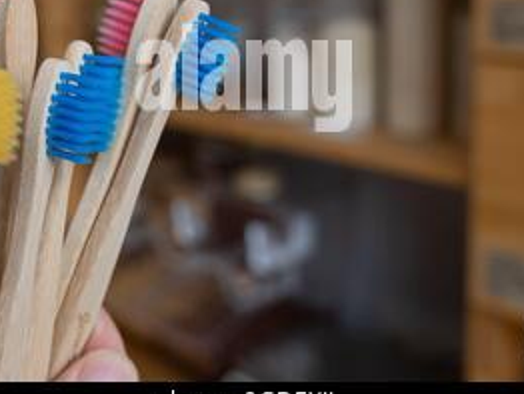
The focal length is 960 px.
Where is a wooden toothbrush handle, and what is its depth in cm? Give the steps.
Position in the image: (25, 241)
Edges: (5, 381), (49, 61)
Apparent size = √((49 - 5)² + (381 - 61)²) = 323 px
Actual size ≈ 9.3 cm
Distance from the camera = focal length × actual size / apparent size = 960 × 9.3 / 323 = 27.6 cm
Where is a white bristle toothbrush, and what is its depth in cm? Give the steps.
Position in the image: (135, 175)
Edges: (51, 375), (207, 7)
Apparent size = √((207 - 51)² + (375 - 7)²) = 400 px
Actual size ≈ 11.8 cm
Distance from the camera = focal length × actual size / apparent size = 960 × 11.8 / 400 = 28.3 cm
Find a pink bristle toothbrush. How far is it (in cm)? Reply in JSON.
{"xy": [111, 159], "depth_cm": 28.1}
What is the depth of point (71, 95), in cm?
27.1
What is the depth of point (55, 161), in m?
0.278
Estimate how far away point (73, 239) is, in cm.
28.4
